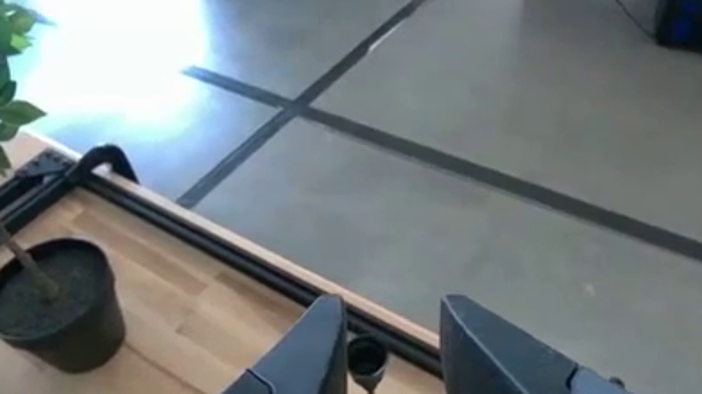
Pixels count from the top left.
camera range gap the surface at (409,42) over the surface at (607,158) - 0.7 metres
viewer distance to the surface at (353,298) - 0.6 metres
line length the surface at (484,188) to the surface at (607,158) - 0.5 metres
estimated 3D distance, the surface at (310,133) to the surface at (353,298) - 1.7 metres
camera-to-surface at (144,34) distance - 3.0 metres
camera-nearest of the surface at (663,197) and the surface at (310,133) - The surface at (663,197)
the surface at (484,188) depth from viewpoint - 2.0 metres
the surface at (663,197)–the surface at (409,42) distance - 1.3 metres
